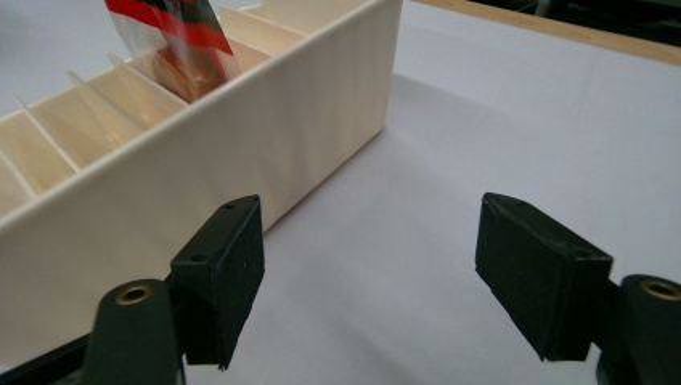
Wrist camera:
depth reading for the spot at pixel (34, 320):
10.3 centimetres.
the spot at pixel (132, 244) depth from viewpoint:
11.6 centimetres.
camera-to-spot at pixel (526, 89) distance:
25.6 centimetres.
viewer distance to the spot at pixel (493, 82):
26.3 centimetres.
Euclidean distance the spot at pixel (132, 244) to the spot at pixel (526, 89):
26.7 centimetres.
more distant: the spot at pixel (230, 172) or the spot at pixel (489, 299):
The spot at pixel (489, 299).
the spot at pixel (389, 85) distance from viewpoint:
19.9 centimetres.
distance the spot at pixel (489, 299) to the spot at pixel (493, 82):
17.5 centimetres.
